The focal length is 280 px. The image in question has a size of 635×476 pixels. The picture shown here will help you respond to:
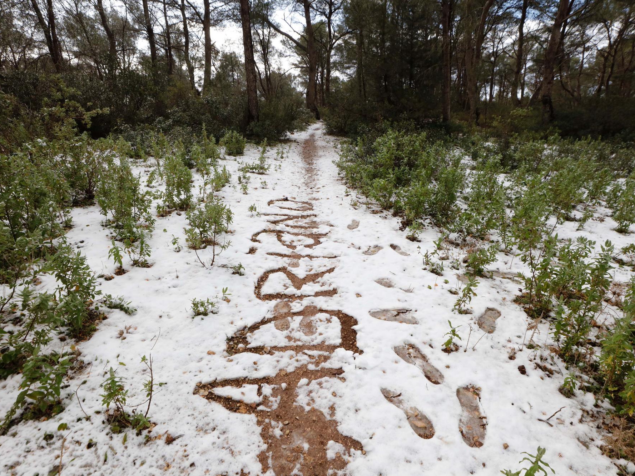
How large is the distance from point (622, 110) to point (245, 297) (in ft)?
57.4

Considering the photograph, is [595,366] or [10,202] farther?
[10,202]

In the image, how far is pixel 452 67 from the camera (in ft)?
61.1

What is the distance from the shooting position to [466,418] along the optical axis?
7.07 ft

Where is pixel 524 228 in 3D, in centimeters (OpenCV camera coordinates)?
(262, -13, 352)

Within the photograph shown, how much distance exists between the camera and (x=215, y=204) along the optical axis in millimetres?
5156

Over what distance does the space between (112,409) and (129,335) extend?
775 mm

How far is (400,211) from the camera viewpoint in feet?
19.7

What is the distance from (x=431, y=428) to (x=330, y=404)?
0.77 metres

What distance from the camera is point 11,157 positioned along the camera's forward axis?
3666mm

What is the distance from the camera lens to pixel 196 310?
305 centimetres

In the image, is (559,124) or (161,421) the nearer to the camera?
(161,421)

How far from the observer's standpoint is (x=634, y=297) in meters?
2.20

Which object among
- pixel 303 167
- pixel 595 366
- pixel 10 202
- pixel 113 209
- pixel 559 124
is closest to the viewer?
pixel 595 366

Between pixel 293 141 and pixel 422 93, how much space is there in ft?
23.5

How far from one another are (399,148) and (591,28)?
21110 mm

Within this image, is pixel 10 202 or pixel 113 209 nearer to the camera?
pixel 10 202

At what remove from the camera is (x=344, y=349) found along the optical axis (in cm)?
279

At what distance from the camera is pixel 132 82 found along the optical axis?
37.3 feet

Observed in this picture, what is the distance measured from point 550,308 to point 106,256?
5395 mm

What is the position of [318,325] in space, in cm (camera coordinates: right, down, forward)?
(2, 96, 311)

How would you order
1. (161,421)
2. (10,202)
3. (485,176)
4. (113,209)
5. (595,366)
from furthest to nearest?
(485,176) → (113,209) → (10,202) → (595,366) → (161,421)

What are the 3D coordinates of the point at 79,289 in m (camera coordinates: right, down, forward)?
(-2.20, 0.48, 2.68)
